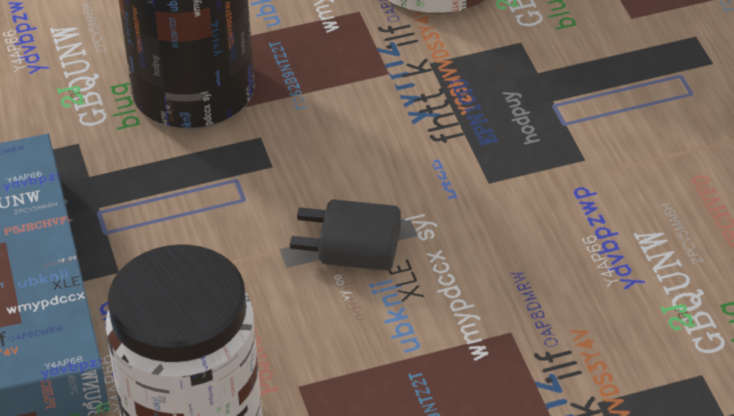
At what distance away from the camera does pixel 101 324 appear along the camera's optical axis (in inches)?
45.96

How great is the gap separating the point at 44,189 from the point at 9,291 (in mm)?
76

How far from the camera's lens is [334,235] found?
46.45 inches

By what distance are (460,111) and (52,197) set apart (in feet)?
0.825

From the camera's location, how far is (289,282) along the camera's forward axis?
3.889 feet

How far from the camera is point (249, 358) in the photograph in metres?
1.054

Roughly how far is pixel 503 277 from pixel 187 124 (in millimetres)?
215

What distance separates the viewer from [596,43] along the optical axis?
1.315 meters

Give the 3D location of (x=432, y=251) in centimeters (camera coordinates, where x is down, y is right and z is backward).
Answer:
(2.4, 3.6, -119.9)

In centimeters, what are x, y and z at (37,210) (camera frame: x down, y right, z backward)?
(0.1, -18.0, -117.8)

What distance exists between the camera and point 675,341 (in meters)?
1.150

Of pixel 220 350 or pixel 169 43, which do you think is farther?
pixel 169 43

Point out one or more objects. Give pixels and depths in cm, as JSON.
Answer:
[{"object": "jar", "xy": [183, 335], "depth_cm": 101.8}]

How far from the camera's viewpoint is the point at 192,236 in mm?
1211

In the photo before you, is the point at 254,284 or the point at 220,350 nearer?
the point at 220,350

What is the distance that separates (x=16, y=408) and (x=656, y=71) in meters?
0.443

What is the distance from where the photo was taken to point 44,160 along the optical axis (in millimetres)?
1204

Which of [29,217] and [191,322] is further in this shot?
[29,217]
